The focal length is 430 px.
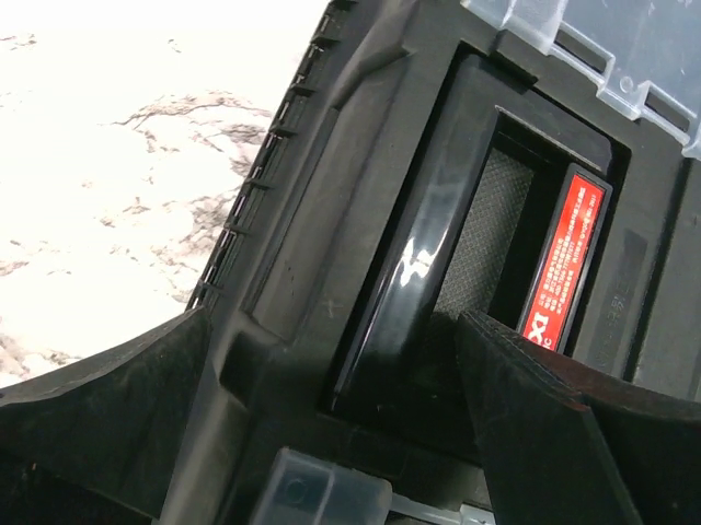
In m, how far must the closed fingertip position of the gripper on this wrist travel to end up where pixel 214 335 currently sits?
0.06

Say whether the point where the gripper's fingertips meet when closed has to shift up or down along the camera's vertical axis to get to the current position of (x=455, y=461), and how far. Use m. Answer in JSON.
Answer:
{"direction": "down", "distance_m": 0.046}

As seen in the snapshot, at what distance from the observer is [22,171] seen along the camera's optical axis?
27.5 centimetres

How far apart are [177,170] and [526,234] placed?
9.66 inches

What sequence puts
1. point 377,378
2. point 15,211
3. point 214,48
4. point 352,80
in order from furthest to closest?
point 214,48
point 15,211
point 352,80
point 377,378

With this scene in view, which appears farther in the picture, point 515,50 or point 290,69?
point 290,69

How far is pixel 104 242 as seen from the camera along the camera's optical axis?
0.946 feet

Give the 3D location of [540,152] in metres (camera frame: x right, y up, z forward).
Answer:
(0.070, 0.043, 0.160)

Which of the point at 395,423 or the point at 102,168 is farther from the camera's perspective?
the point at 102,168

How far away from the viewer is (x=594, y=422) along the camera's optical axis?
66mm

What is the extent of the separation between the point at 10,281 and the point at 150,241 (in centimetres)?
8.7

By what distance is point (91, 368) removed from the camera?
92 millimetres

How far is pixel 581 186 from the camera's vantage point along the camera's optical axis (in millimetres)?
157

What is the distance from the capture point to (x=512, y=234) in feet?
0.53

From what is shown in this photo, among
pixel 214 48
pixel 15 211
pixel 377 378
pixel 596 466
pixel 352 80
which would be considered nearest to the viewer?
pixel 596 466

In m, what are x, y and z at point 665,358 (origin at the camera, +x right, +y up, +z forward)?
(0.120, -0.035, 0.164)

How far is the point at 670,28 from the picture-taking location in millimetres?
170

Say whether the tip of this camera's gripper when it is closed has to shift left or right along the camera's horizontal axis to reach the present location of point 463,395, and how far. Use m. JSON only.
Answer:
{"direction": "right", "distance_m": 0.044}

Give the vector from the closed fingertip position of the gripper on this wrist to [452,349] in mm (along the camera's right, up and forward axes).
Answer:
(41, -10, 1)

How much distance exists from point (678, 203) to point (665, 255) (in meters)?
0.02

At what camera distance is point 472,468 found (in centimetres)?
14.4

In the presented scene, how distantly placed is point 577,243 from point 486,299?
0.128ft

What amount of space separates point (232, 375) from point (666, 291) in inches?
6.52

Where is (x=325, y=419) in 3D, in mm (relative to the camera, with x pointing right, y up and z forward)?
(-9, -47, 133)

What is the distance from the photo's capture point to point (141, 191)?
29.7 cm

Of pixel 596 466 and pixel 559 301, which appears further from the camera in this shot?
pixel 559 301

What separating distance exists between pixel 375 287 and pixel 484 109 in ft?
0.24
